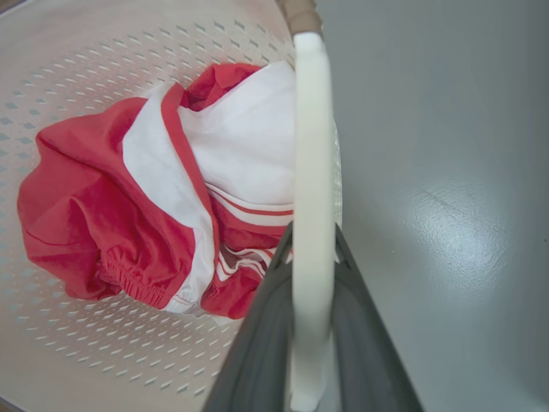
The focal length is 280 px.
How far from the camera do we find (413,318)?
229 mm

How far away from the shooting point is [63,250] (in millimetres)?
208

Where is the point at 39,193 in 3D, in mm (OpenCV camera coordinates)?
(-166, -9, 209)

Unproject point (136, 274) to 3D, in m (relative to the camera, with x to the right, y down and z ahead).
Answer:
(-0.092, 0.046, 0.196)

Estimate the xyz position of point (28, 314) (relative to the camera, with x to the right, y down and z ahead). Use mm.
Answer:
(-194, 86, 231)

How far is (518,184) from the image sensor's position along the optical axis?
201 millimetres

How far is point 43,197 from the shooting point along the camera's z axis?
0.207 m

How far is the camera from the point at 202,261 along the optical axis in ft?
0.632

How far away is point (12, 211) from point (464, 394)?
402 millimetres

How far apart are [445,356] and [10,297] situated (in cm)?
35.9

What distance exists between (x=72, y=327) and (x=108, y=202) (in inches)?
4.37

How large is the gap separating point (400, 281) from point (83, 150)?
258mm

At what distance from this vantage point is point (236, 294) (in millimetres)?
193

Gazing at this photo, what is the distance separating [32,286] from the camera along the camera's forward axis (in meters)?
0.239

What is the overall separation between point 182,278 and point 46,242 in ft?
0.323

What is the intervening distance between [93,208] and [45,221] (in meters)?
0.038

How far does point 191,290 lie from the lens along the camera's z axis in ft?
0.639

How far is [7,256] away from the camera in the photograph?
0.761 ft
